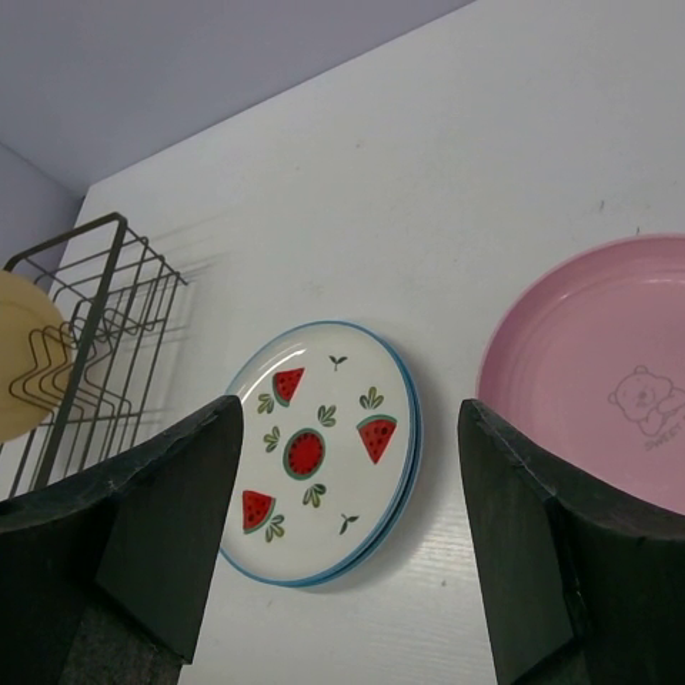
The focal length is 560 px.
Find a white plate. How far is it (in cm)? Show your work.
Location: (318, 454)
Endpoints: (316, 582), (326, 322)
Size in the image = √((326 − 316)² + (582 − 322)²) = 260 px
Physical size ≈ 20.7 cm
Depth = focal length × physical size / size in the image = 560 × 20.7 / 260 = 44.6 cm
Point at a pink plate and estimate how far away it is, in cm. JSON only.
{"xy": [655, 380], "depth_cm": 33.3}
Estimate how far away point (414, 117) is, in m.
0.556
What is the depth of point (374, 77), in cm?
61.9
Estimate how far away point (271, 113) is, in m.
0.709
